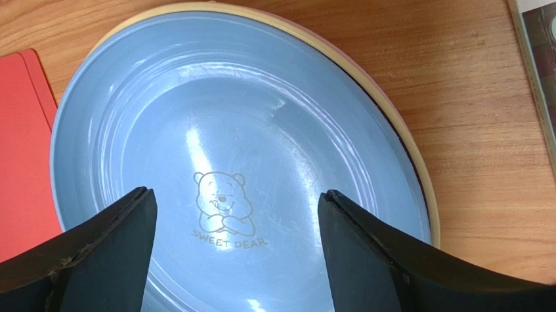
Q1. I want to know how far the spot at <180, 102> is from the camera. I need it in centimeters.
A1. 20.3

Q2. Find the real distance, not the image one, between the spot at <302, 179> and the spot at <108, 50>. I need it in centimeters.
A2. 10.7

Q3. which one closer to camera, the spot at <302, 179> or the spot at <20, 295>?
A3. spot at <20, 295>

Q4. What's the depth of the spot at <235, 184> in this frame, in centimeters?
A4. 21.2

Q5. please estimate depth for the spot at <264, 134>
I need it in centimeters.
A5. 19.7

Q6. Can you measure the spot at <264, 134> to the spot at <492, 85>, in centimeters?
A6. 9.7

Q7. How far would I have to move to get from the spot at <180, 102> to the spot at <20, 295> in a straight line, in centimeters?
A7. 15.2

